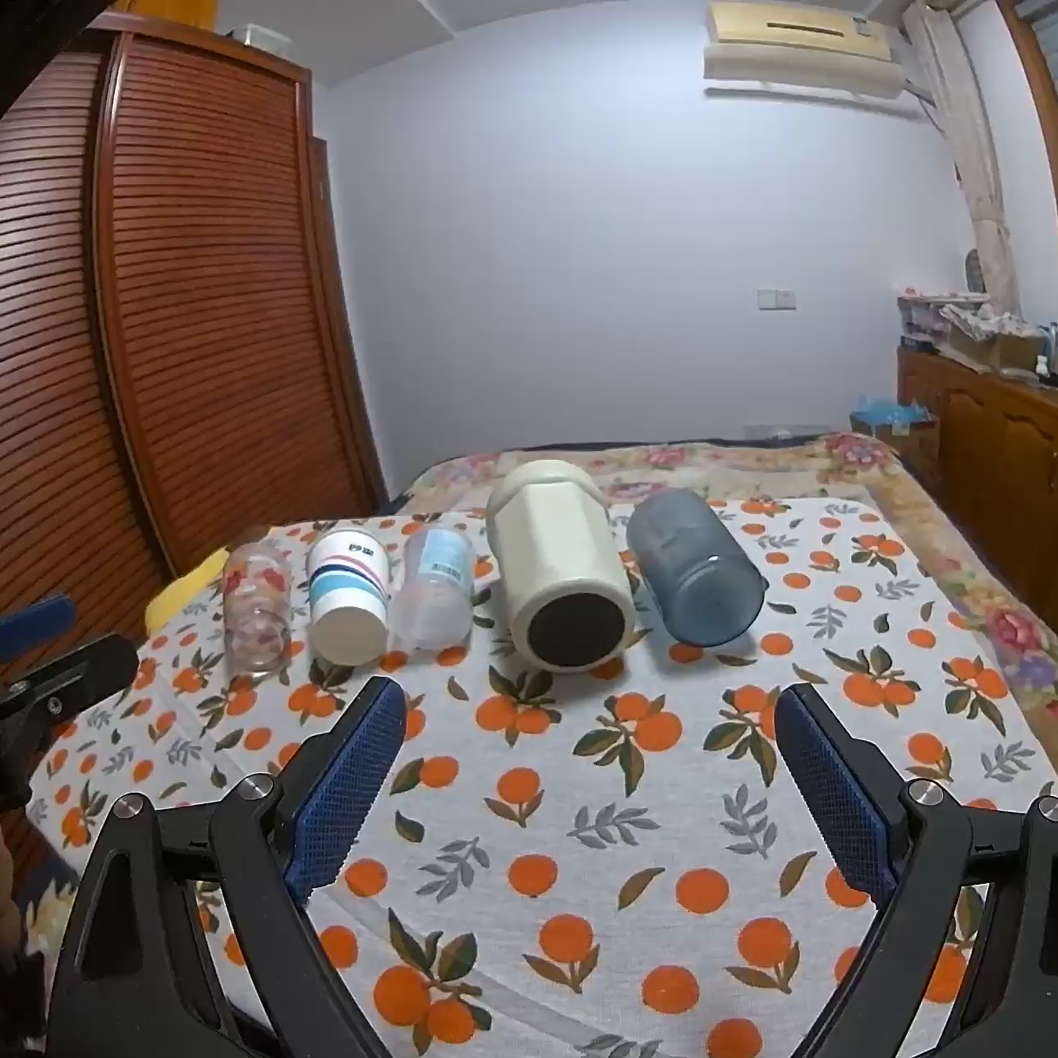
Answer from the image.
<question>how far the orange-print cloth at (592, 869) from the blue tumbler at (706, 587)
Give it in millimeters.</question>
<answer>~159 mm</answer>
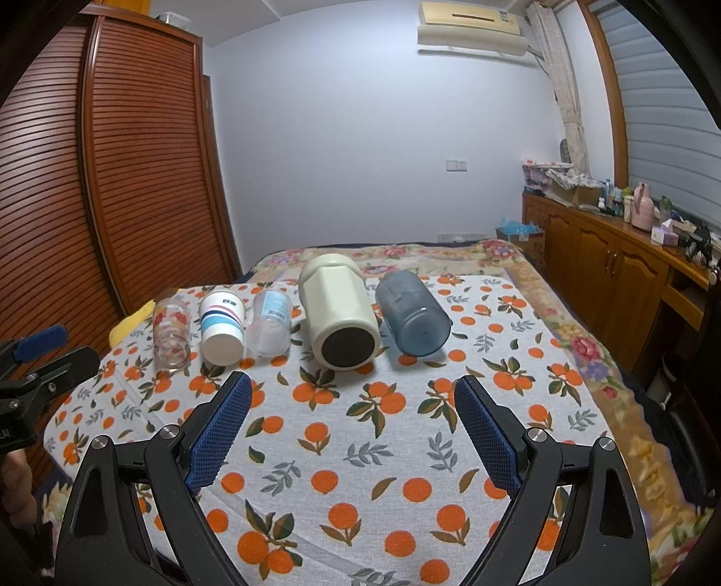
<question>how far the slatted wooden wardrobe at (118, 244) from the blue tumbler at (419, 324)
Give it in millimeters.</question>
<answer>~972 mm</answer>
